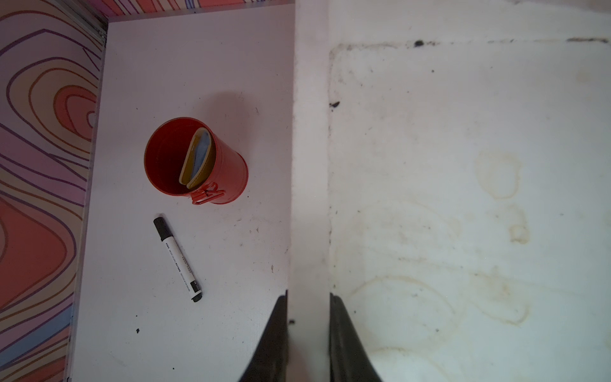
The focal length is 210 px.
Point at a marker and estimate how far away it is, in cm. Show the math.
Pixel: (166, 236)
Edges: (156, 217), (199, 300)
Span in pixels = sqrt((199 - 156)^2 + (300 - 217)^2) = 93 px
True span: about 14.8 cm
Distance = focal length * true span / span in pixels = 210 * 14.8 / 93 = 33.4 cm
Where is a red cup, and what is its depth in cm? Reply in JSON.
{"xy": [223, 186], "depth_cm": 29.7}
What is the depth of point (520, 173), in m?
0.120
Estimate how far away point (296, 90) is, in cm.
9.3
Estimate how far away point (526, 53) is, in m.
0.127
